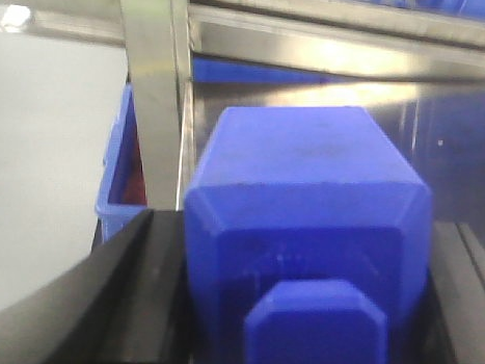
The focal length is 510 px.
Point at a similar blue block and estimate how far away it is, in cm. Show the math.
Pixel: (301, 193)
Endpoints: (187, 252), (428, 241)
Apparent span = √((428 - 187)² + (252 - 241)²) = 241 px
Real span ≈ 4.1 cm
Depth = focal length × real span / apparent span = 510 × 4.1 / 241 = 8.7 cm
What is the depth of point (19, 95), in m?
1.635
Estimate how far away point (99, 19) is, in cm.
54.1
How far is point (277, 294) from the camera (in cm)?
7.5
